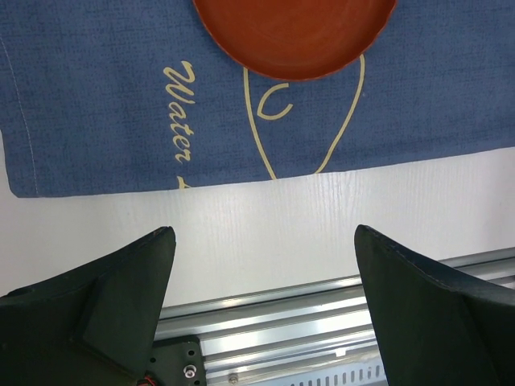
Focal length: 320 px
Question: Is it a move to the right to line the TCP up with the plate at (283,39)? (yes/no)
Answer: Yes

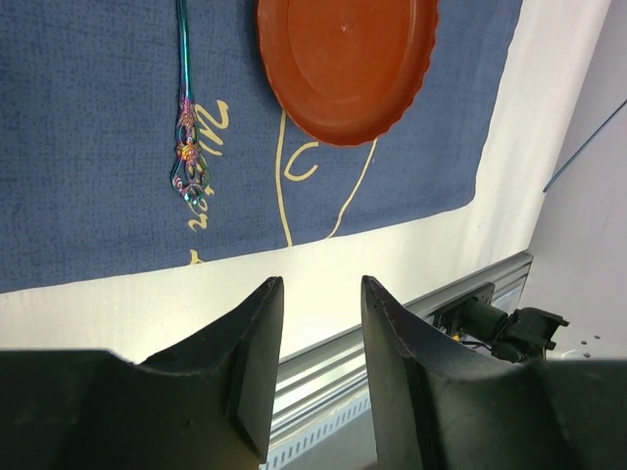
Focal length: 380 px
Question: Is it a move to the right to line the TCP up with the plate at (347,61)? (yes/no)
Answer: Yes

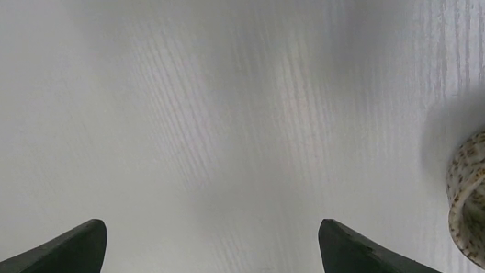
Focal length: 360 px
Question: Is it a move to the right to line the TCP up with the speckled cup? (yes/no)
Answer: Yes

